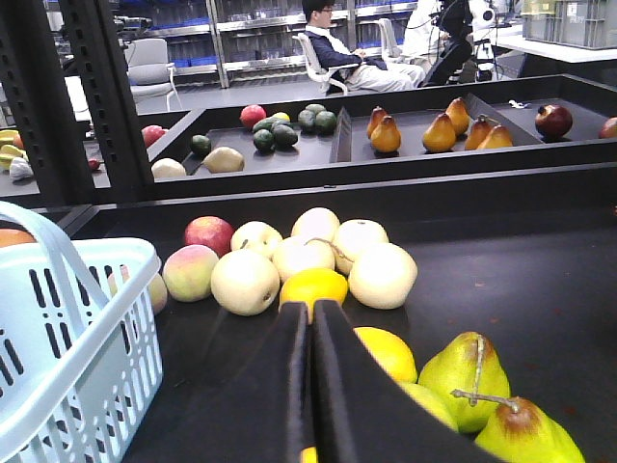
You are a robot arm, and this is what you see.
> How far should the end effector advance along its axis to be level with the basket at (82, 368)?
16.9 centimetres
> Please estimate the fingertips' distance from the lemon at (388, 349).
34.0 centimetres
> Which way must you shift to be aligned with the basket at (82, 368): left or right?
Left
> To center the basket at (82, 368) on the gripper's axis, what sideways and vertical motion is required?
Left 15.1 centimetres / down 14.3 centimetres
